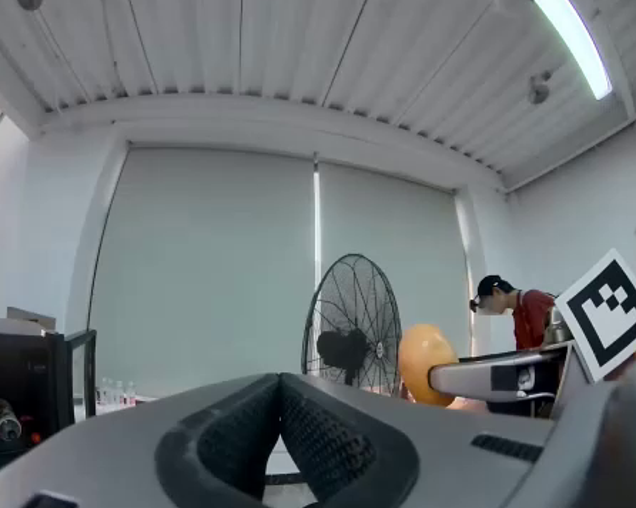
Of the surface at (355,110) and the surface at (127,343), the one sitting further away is the surface at (355,110).
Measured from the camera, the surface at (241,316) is 5.0ft away.
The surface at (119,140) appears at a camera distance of 4.6ft.
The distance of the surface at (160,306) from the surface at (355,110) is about 8.3ft.
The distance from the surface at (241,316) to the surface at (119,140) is 6.6ft.
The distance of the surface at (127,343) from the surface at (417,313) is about 8.3ft.
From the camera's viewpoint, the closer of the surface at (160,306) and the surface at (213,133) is the surface at (160,306).
